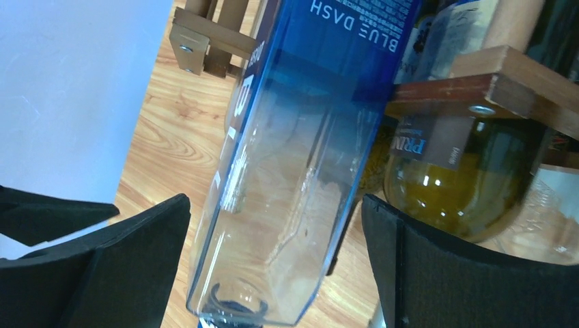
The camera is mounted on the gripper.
[request] Lateral offset, tool tip to the blue bottle at x=316, y=85? No need to be exact.
[reply] 2 centimeters right
